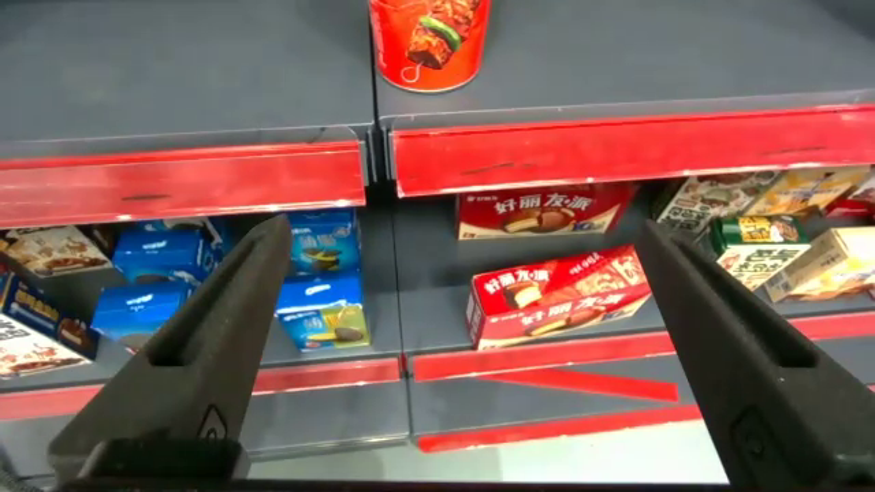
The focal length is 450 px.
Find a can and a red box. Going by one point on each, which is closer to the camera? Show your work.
Can: pixel (429, 32), depth ≈ 23.5 cm
Red box: pixel (533, 301), depth ≈ 54.2 cm
Depths: 23.5 < 54.2
Closer: can
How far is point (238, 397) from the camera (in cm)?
9.1
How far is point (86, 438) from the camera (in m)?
0.064
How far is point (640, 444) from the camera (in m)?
1.004
